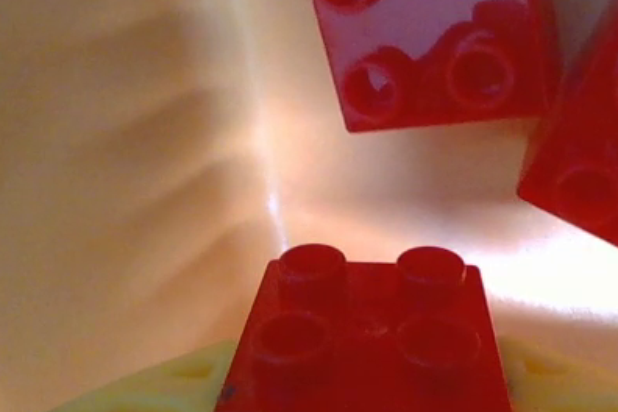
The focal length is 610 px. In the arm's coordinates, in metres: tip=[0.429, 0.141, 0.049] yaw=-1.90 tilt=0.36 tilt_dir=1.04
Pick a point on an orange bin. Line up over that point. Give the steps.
Orange bin: pixel (61, 75)
Where the gripper would land: (426, 255)
Error right in the picture ≈ -0.048 m
Error up in the picture ≈ 0.043 m
Picture right, in the arm's axes = (cos(yaw), sin(yaw)) = (cos(-1.90), sin(-1.90)) = (-0.323, -0.946)
Picture up, in the arm's axes = (-sin(yaw), cos(yaw)) = (0.946, -0.323)
Move = error right × picture right + error up × picture up = -0.048 × (-0.323, -0.946) + 0.043 × (0.946, -0.323) = (0.056, 0.032) m
New position = tip + move = (0.429, 0.141) + (0.056, 0.032) = (0.485, 0.173) m
Length of the move = √(0.056² + 0.032²) = 0.064 m
Lined up to begin with (within 0.02 m)? 0.064 ≥ 0.02, so no
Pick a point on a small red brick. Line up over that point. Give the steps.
Small red brick: pixel (361, 367)
Where the gripper would land: (426, 255)
Error right in the picture ≈ 0.006 m (measured in the arm's xy plane; from this camera angle, the point appears left of the landing spot)
Error up in the picture ≈ 0.018 m (measured in the arm's xy plane; from this camera angle, the point appears below the landing spot)
Picture right, in the arm's axes = (cos(yaw), sin(yaw)) = (cos(-1.90), sin(-1.90)) = (-0.323, -0.946)
Picture up, in the arm's axes = (-sin(yaw), cos(yaw)) = (0.946, -0.323)
Move = error right × picture right + error up × picture up = 0.006 × (-0.323, -0.946) + 0.018 × (0.946, -0.323) = (0.015, -0.011) m
New position = tip + move = (0.429, 0.141) + (0.015, -0.011) = (0.444, 0.130) m
Length of the move = √(0.015² + (-0.011)²) = 0.019 m
Lined up to begin with (within 0.02 m)? 0.019 < 0.02, so yes
